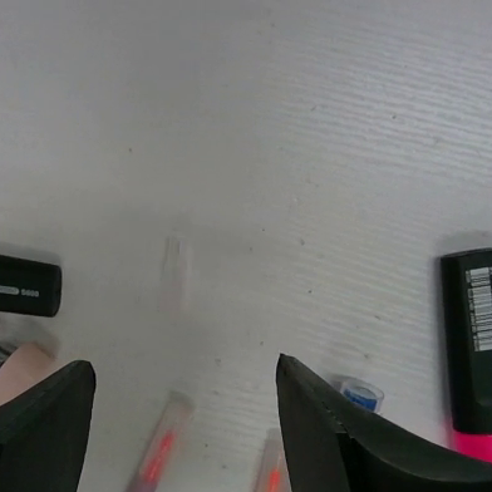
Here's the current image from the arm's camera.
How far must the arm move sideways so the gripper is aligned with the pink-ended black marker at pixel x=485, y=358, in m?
right 0.116 meters
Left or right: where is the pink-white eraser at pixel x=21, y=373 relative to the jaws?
left
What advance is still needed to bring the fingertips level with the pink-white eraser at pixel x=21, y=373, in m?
0.034 meters
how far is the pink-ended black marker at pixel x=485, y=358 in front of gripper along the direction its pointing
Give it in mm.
25 millimeters
